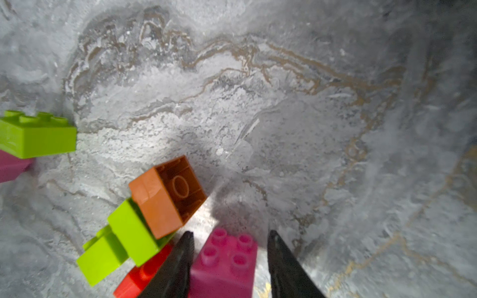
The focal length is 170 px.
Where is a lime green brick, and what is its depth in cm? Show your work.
Location: (42, 134)
Edges: (38, 113), (38, 156)
Size in the image = 156 - 113 = 43 px
Physical size ≈ 2.9 cm
Depth = focal length * physical size / size in the image = 170 * 2.9 / 43 = 11.5 cm
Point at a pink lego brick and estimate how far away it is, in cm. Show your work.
Location: (222, 269)
Edges: (194, 261), (254, 269)
Size in the image = sqrt((254 - 194)^2 + (269 - 261)^2) = 61 px
Physical size ≈ 3.1 cm
Depth = focal length * physical size / size in the image = 170 * 3.1 / 61 = 8.6 cm
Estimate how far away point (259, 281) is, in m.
0.107
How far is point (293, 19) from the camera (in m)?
0.087
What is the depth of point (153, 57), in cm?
11.0
